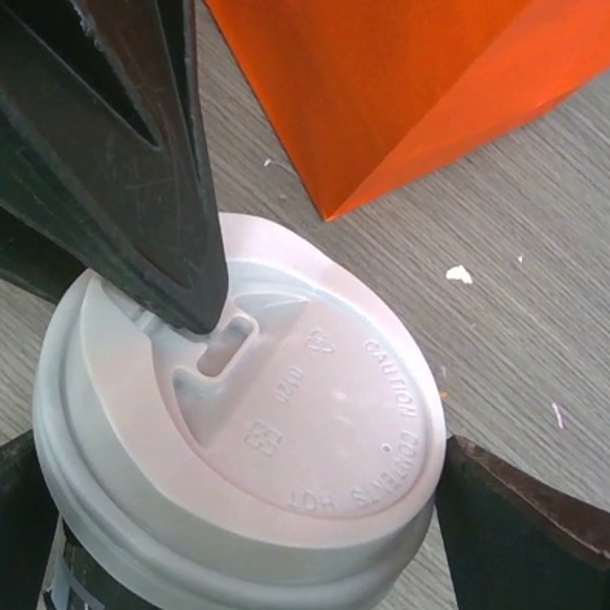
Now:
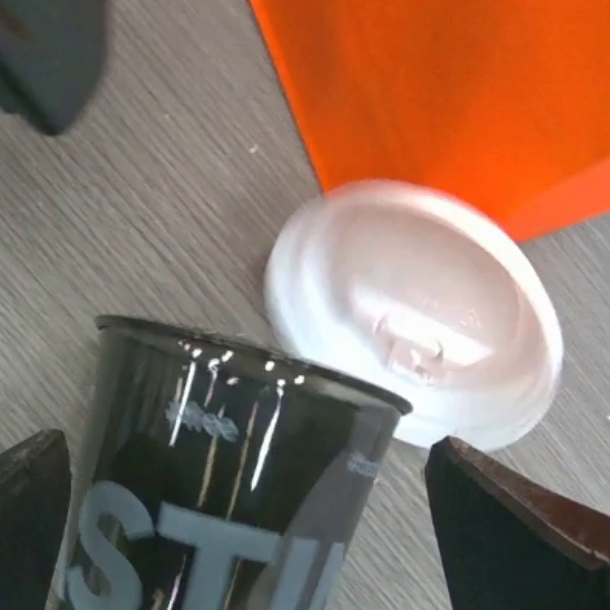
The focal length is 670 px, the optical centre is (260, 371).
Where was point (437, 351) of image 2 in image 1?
moved
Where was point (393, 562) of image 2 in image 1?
hidden
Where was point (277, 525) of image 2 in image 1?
moved
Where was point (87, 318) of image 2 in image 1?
hidden
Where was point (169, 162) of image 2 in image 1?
hidden
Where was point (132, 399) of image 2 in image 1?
moved
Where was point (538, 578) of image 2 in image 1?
on the gripper
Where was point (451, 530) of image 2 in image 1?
on the gripper
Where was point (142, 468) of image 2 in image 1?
moved
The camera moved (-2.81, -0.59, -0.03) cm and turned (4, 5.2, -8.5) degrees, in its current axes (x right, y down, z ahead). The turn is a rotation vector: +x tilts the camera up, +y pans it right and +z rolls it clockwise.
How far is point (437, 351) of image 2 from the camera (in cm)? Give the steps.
In image 1: it moved, so can't triangulate
Depth by eye: about 19.9 cm
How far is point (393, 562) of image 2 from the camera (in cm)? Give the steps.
In image 1: hidden, so can't triangulate
Depth by eye: about 23.6 cm
